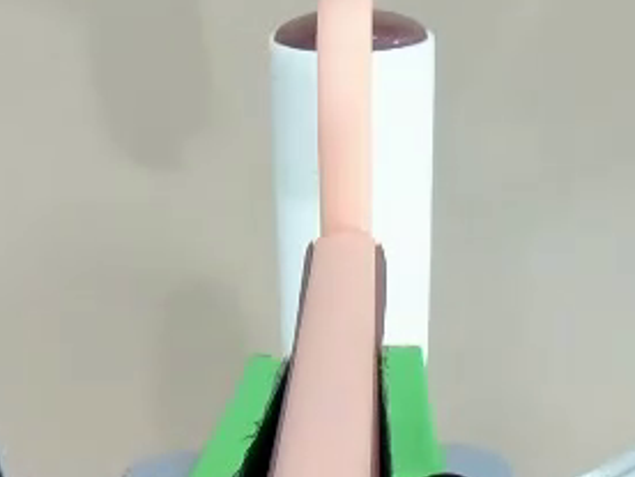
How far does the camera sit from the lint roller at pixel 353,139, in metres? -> 0.176 metres.
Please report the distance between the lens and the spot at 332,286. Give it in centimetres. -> 16.1 centimetres.
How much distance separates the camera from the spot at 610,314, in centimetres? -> 51.2 centimetres.
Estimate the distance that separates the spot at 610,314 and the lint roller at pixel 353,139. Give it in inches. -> 15.2 inches.
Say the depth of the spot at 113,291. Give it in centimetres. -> 36.7 centimetres.
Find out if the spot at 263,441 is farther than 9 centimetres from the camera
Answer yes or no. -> Yes.
